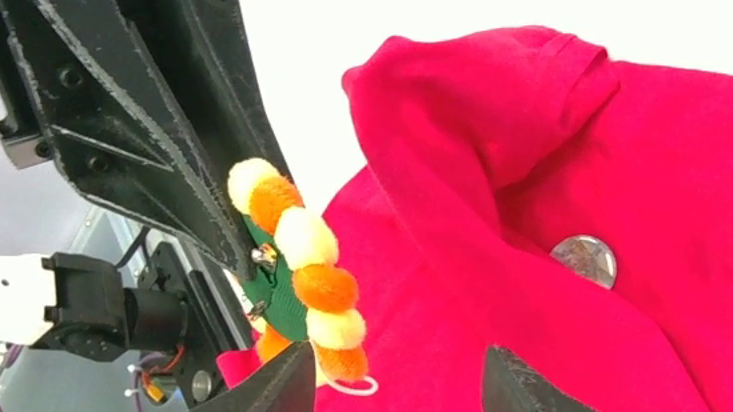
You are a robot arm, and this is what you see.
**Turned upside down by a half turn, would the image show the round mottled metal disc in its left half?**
yes

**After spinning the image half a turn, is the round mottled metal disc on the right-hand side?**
no

